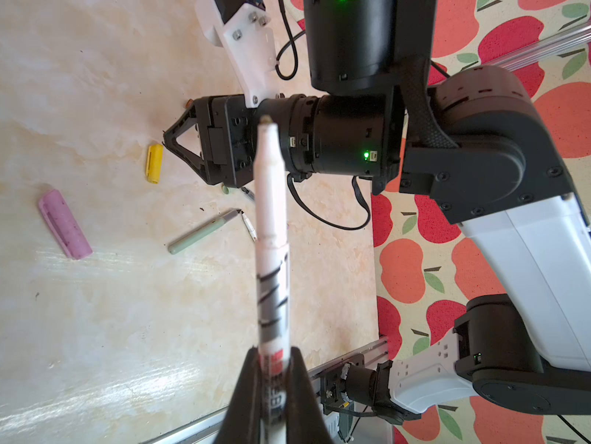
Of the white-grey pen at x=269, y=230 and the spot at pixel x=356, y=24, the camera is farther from the spot at pixel x=356, y=24.
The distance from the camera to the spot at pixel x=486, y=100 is 15 cm.
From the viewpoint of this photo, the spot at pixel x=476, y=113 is 14 cm away.
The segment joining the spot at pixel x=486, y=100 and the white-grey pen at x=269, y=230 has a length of 15 cm.
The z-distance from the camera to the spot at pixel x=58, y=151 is 20 cm.
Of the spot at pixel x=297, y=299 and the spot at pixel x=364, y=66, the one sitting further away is the spot at pixel x=297, y=299.
